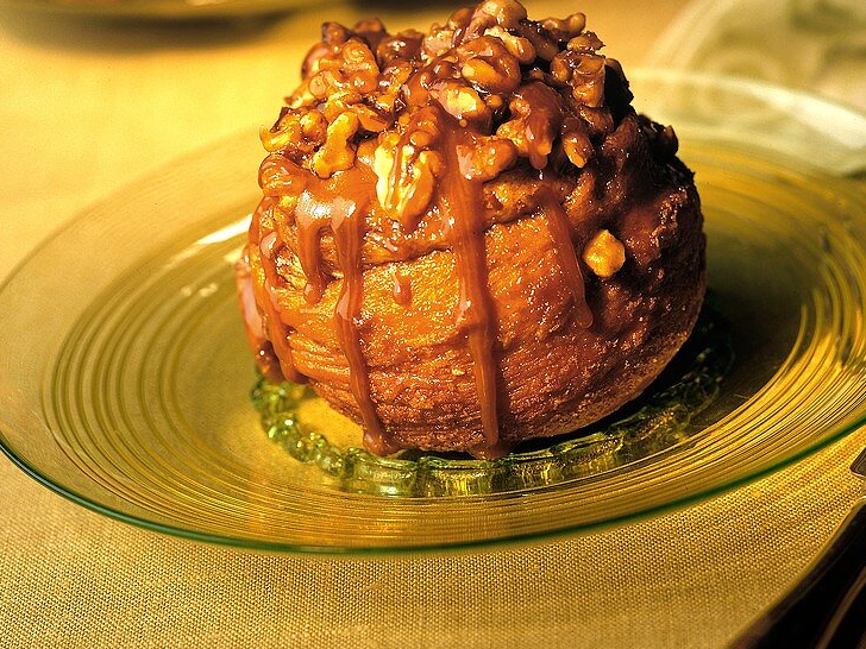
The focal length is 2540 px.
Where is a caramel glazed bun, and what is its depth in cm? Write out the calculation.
Location: (470, 233)
Opposite edges: (258, 206), (702, 265)
Apparent size = √((702 - 258)² + (265 - 206)²) = 448 px
True size ≈ 9.3 cm
Distance = focal length × true size / apparent size = 2540 × 9.3 / 448 = 52.7 cm
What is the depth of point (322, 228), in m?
0.53
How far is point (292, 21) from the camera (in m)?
0.80
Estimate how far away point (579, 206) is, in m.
0.53
